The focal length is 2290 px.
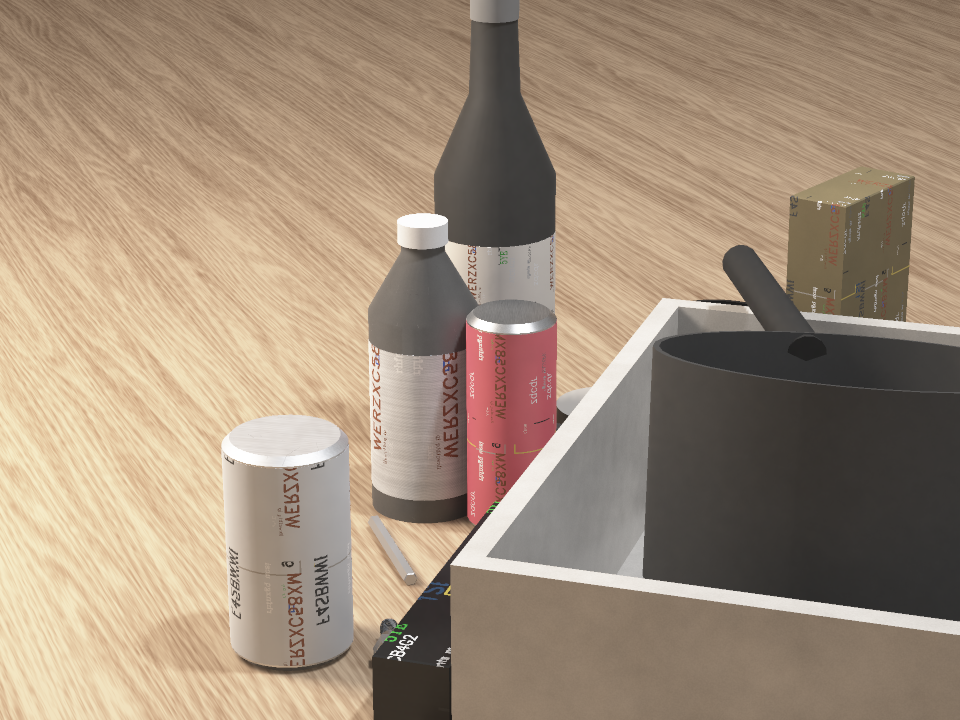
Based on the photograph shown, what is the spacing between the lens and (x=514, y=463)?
134.0 cm

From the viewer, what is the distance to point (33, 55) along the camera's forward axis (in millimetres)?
2594

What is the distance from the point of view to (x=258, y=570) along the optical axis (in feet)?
3.880

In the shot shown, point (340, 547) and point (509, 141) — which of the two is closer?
point (340, 547)

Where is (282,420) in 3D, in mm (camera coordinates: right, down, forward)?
(-104, 32, 1209)

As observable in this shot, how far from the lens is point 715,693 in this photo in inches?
40.33

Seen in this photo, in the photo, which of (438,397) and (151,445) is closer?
(438,397)

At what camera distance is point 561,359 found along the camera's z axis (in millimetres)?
1648

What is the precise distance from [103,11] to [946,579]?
1.985 meters

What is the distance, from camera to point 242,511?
117.6 centimetres

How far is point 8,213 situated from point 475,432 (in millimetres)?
794

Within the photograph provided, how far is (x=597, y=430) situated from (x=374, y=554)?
0.602 feet

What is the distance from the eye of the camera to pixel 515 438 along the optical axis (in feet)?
4.378

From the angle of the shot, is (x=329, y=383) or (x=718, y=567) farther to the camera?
(x=329, y=383)

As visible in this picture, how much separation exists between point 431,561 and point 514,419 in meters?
0.096

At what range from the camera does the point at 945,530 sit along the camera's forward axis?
1.030m

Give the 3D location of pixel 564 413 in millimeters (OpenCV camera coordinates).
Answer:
(55, 35, 1497)

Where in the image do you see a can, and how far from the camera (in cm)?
[288,541], 117.4 cm
